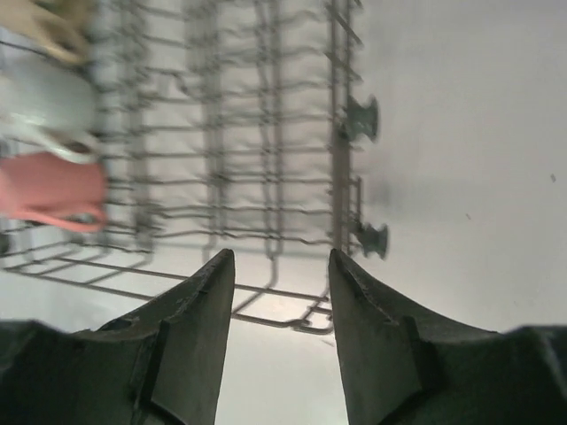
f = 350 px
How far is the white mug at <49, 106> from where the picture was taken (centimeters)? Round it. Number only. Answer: 38
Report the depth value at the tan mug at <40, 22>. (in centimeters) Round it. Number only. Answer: 36
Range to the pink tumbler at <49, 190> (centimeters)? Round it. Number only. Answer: 41
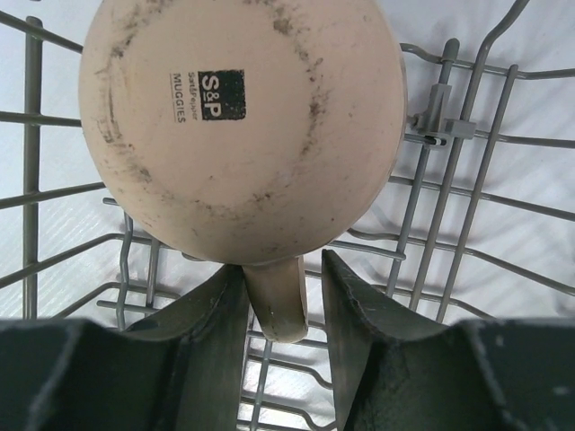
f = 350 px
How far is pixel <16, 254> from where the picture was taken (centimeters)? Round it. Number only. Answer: 20
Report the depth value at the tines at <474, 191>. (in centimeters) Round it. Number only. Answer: 17
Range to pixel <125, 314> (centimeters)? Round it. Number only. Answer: 20
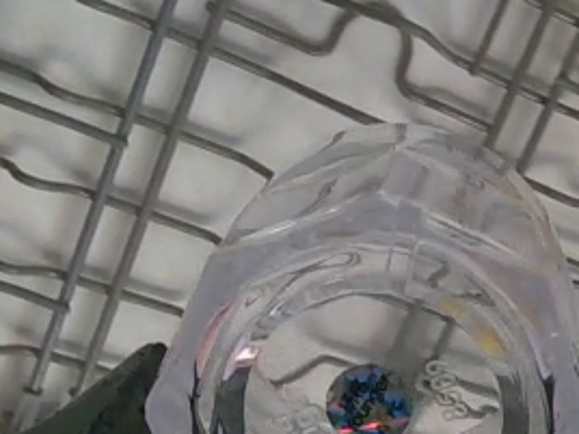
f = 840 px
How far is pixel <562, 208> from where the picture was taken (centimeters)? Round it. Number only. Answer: 31
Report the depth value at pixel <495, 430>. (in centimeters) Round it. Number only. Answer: 12
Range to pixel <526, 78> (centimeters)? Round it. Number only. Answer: 29
